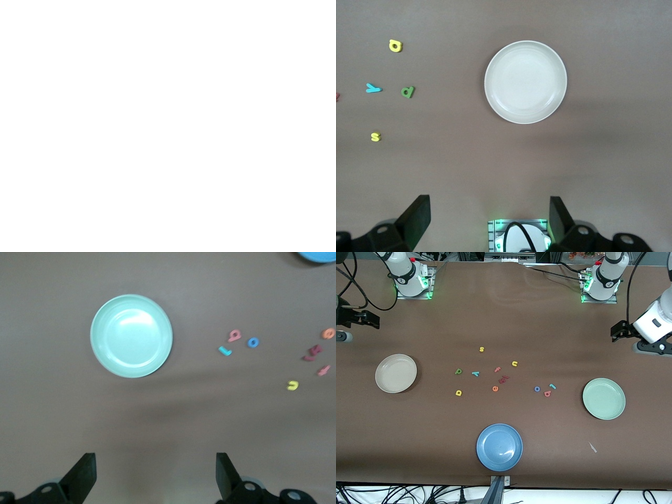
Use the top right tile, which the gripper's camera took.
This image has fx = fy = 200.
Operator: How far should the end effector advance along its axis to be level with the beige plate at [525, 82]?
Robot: The beige plate at [525, 82] is 0.358m ahead.
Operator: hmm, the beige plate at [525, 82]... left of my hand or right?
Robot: The answer is right.
